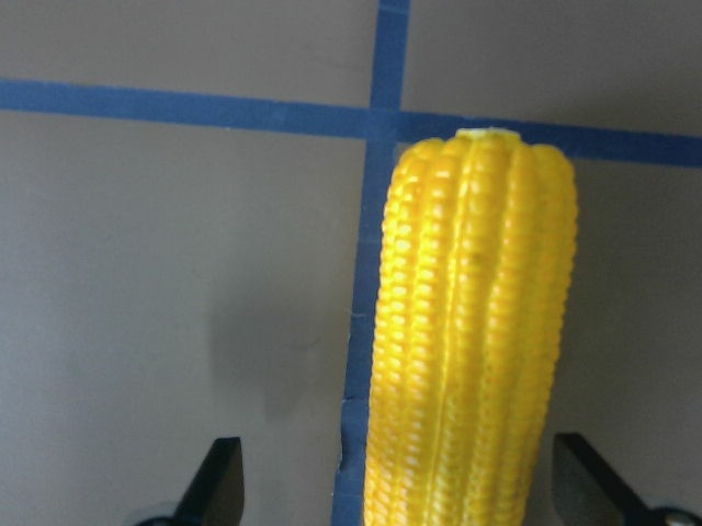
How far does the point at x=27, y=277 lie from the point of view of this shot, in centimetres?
16.8cm.
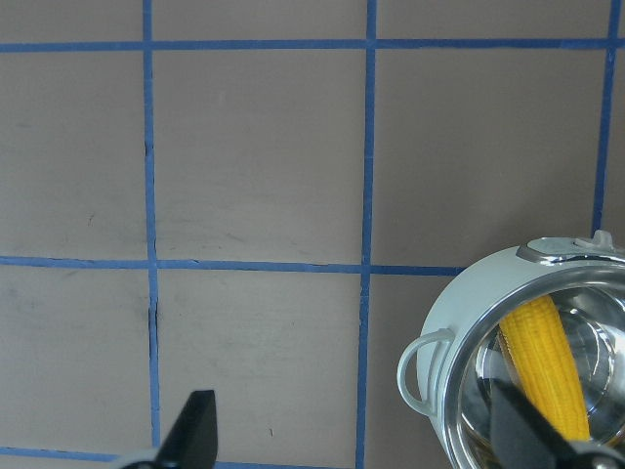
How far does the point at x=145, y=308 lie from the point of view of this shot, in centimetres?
51.6cm.
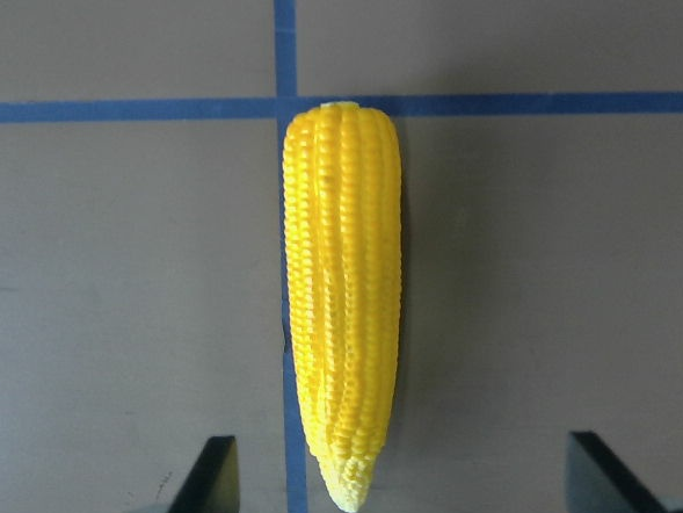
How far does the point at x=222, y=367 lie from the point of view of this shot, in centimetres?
27.6cm.
